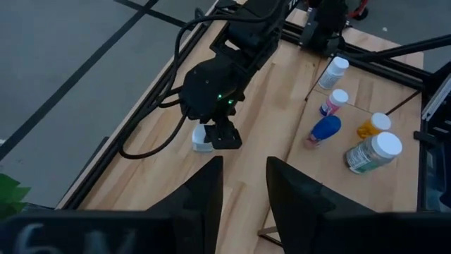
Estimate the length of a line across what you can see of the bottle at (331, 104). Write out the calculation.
Actual span ≈ 7.8 cm
Edges: (322, 114), (344, 91)
Span in the image = √((344 − 322)² + (114 − 91)²) = 32 px
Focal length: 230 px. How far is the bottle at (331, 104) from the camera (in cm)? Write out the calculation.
Distance = focal length × actual span / span in the image = 230 × 7.8 / 32 = 56.1 cm
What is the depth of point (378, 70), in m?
0.743
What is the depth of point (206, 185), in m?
0.074
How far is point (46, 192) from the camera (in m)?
1.316
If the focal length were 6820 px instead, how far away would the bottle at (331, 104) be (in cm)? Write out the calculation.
Distance = focal length × actual span / span in the image = 6820 × 7.8 / 32 = 1662.4 cm
